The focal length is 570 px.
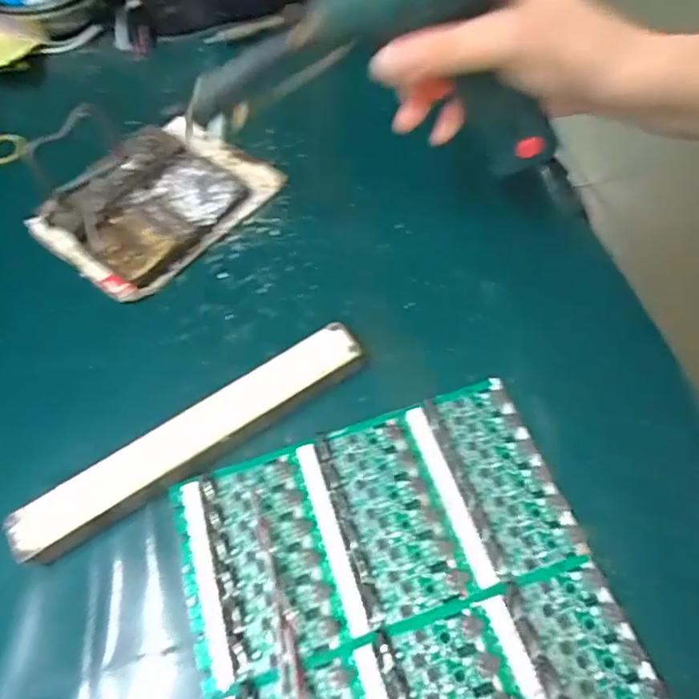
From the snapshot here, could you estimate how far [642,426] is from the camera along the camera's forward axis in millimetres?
307

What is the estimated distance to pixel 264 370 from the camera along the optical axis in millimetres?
321

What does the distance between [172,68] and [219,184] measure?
174 millimetres

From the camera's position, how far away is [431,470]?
29.9cm

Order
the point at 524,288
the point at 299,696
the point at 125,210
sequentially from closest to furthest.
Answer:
the point at 299,696, the point at 524,288, the point at 125,210

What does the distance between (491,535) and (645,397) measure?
0.397 ft

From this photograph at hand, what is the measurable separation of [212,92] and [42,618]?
28.6 centimetres

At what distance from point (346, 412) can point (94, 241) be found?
211 millimetres

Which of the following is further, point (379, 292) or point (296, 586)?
point (379, 292)

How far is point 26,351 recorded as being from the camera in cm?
36.9

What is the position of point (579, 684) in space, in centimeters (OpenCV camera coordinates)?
(9.9, 14.4, 24.5)

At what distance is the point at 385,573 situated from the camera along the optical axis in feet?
0.899

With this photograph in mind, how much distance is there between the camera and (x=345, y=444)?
0.311m

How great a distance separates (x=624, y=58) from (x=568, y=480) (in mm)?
207

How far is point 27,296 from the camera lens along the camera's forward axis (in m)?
0.387

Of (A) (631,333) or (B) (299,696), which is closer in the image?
(B) (299,696)

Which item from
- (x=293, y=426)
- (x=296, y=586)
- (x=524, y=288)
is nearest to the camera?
(x=296, y=586)

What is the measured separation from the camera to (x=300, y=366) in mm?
322

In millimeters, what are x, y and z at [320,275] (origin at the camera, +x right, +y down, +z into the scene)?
(-19, -49, 377)

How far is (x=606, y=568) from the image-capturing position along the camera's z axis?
0.269 m

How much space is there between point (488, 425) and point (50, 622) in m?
0.244

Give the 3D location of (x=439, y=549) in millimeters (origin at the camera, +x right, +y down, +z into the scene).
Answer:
(44, 98, 278)

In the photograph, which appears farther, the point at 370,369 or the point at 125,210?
the point at 125,210
